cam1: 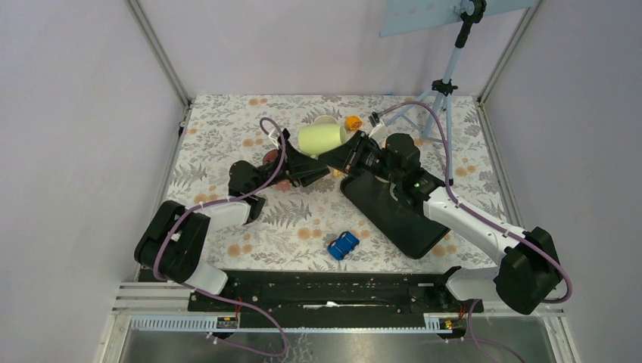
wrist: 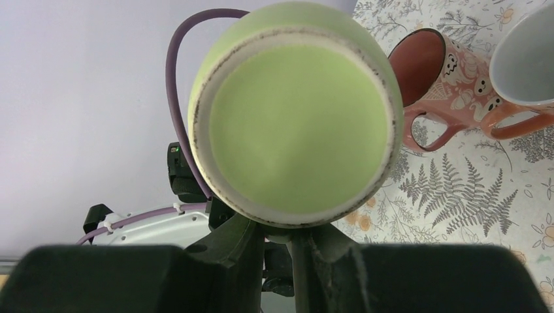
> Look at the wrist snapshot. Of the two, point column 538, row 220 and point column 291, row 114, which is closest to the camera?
Point column 291, row 114.
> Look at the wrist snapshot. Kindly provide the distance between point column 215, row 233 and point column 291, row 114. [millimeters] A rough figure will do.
Around 43mm.
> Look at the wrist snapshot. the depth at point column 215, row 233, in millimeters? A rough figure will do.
Around 86mm.
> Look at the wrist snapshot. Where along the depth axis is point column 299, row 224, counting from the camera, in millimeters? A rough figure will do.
Around 91mm.
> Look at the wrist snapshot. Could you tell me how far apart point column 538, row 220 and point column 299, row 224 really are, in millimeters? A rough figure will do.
Around 313mm.
